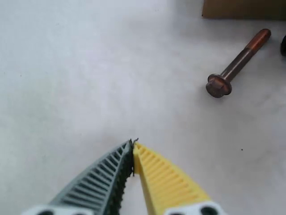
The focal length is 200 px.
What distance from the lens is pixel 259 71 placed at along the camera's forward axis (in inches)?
6.48

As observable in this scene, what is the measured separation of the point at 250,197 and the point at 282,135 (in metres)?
0.05

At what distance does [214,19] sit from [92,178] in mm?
173

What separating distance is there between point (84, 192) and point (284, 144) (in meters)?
0.14

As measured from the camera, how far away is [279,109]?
0.15 meters

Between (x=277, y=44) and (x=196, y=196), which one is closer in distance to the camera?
(x=196, y=196)

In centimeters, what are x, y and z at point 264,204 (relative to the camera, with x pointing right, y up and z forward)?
(8.1, -6.5, 13.4)

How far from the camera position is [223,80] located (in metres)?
0.14

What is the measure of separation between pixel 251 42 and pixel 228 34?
0.93 inches

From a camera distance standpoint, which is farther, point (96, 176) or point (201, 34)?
point (201, 34)

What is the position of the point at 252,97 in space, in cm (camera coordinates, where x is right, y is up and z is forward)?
(8.6, 0.8, 15.8)

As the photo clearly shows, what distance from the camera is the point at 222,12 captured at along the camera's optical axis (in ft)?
0.59

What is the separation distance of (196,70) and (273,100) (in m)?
0.06

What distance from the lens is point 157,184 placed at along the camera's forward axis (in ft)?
0.31

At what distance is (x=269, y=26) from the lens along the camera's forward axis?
17.6cm

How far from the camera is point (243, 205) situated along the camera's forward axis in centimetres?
13.6

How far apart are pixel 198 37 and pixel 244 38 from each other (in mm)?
39

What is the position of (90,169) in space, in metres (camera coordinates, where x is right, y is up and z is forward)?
(-0.026, -0.030, 0.100)

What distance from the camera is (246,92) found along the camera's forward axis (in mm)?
160

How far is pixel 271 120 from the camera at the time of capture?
0.15 metres

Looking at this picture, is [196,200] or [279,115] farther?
[279,115]
